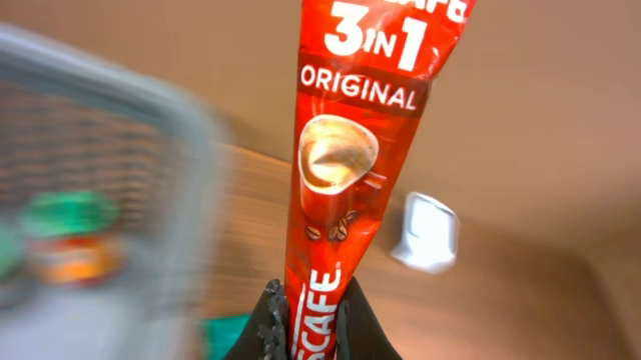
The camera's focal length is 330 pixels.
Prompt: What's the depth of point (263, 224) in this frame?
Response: 56.2 centimeters

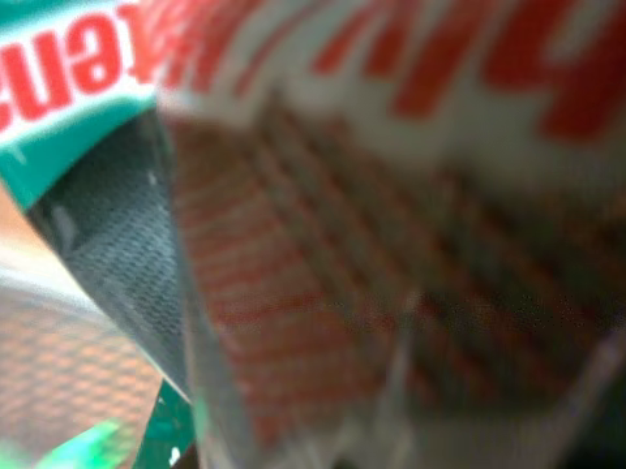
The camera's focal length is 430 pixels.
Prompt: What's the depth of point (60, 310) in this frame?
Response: 34.2 centimeters

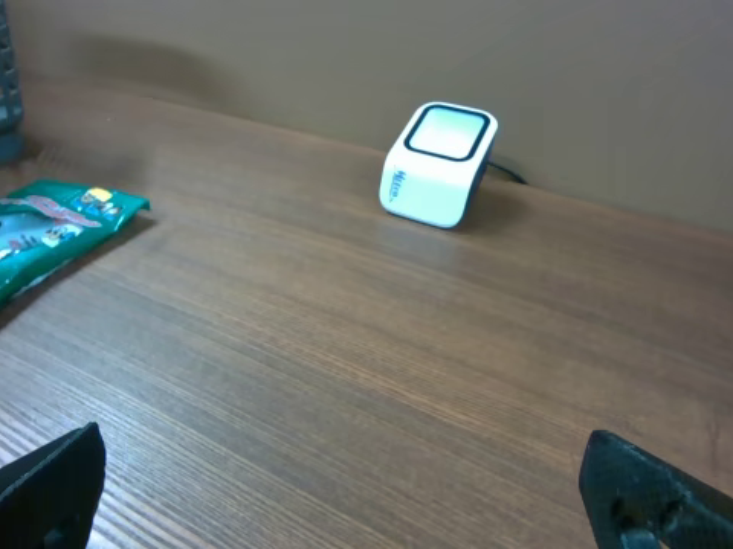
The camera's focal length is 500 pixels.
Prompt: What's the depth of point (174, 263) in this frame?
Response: 41.9 centimeters

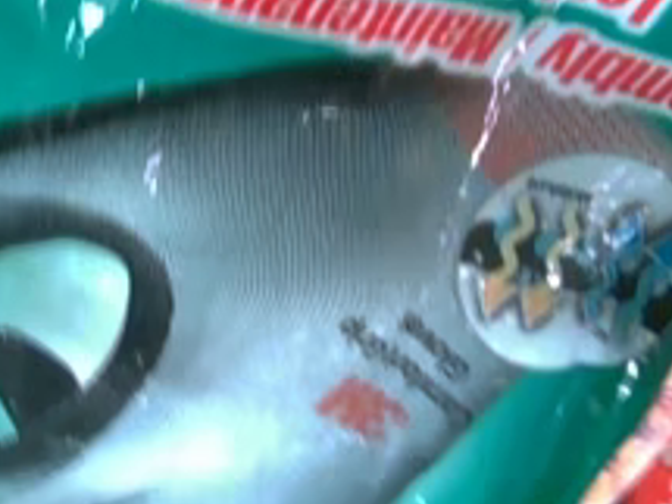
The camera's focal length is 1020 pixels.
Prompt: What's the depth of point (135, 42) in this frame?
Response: 11.8 centimeters

